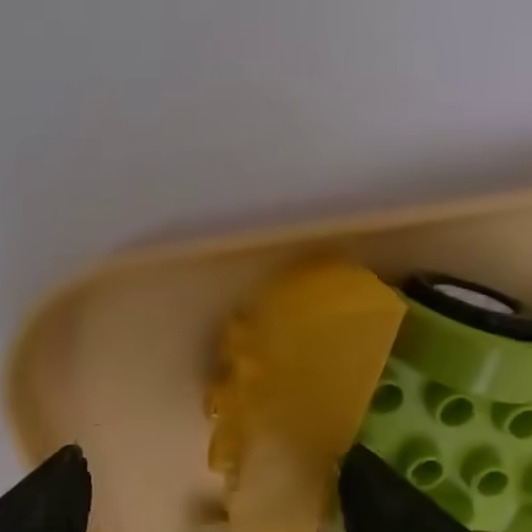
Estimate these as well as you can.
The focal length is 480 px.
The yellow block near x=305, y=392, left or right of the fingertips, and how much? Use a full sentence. The left/right displacement of the yellow block near x=305, y=392 relative to the tool tip is 0.7 inches to the right.
